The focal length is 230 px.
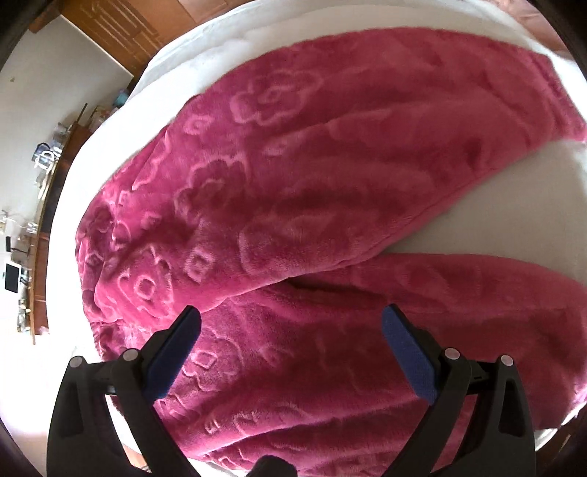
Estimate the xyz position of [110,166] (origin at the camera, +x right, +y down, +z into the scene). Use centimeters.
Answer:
(-33.6, -14.3, 30.2)

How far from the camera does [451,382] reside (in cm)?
5.1

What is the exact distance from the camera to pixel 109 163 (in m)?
0.308

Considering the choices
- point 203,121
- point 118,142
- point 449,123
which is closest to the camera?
point 449,123

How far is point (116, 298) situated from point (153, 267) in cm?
8.6

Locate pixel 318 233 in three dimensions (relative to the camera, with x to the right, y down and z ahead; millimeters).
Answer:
(17, -8, 151)

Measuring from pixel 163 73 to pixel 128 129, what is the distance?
0.685 metres

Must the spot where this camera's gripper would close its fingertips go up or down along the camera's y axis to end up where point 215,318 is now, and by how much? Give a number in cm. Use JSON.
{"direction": "down", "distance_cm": 3.2}

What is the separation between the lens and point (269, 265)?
149 millimetres

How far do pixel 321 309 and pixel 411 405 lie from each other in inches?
4.52

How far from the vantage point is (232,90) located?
0.640ft

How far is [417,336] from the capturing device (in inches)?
3.14

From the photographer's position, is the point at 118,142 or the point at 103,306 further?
the point at 118,142

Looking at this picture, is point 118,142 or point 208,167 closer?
point 208,167

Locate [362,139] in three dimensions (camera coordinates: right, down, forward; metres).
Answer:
(0.054, -0.083, 0.160)

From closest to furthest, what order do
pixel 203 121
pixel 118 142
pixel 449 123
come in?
1. pixel 449 123
2. pixel 203 121
3. pixel 118 142

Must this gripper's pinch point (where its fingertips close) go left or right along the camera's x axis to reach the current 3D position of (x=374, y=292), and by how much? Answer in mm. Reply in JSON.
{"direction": "right", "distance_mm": 58}

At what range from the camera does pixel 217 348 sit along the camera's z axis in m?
0.190

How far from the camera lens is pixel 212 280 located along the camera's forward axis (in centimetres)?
15.8

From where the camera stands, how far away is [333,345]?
0.505 feet

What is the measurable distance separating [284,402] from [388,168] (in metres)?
0.198

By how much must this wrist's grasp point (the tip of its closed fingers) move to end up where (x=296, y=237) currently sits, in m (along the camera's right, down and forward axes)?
(0.002, -0.040, 0.021)

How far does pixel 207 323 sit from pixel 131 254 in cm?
11.4

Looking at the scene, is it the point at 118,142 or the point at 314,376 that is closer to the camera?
the point at 314,376

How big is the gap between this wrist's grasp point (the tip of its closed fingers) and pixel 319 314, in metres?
0.039

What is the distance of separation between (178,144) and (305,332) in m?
0.217

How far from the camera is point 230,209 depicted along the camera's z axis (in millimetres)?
175
